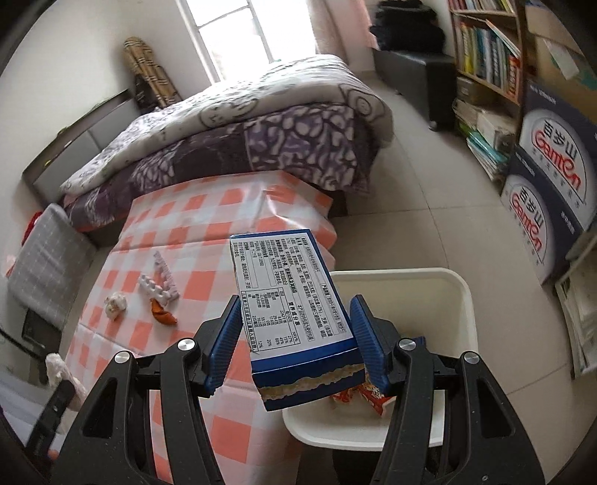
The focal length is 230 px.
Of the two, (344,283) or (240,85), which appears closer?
(344,283)

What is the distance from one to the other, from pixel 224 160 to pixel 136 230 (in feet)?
1.056

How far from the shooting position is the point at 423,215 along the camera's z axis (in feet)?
2.121

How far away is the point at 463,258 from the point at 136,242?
88.4 cm

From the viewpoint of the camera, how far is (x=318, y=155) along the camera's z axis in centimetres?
49.8

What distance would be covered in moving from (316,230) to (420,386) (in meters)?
0.340

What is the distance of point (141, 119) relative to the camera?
1.493 meters

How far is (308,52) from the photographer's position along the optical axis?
1.796m

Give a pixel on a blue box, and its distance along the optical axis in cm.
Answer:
(294,310), 11.2 cm

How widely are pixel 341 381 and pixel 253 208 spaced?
388 millimetres

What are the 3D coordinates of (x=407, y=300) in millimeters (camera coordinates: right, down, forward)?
(161, 83, 308)

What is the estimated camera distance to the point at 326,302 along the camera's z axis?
0.118 m

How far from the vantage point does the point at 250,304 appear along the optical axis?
4.37 inches

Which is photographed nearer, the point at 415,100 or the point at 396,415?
the point at 396,415

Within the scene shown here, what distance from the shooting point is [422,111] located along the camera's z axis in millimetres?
962

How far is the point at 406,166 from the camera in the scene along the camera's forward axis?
0.813m

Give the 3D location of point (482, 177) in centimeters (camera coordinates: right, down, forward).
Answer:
(73.2, -26.7, 67.1)

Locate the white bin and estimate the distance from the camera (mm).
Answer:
(458,299), 244 mm

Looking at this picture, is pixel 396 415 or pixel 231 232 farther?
pixel 231 232
